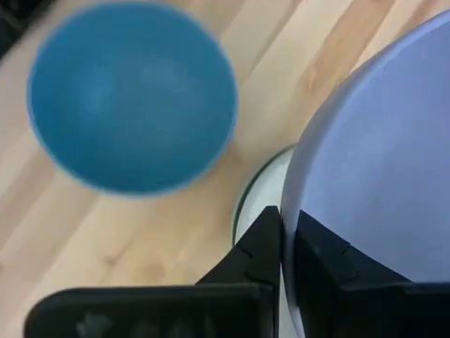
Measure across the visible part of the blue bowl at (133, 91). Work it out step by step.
Actual size ≈ 14.5 cm
Edge pixels: (28, 98), (236, 98)
Size in the image = 236 - 28 = 208 px
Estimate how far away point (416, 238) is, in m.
0.135
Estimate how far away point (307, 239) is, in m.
0.081
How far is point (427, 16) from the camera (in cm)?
36.1
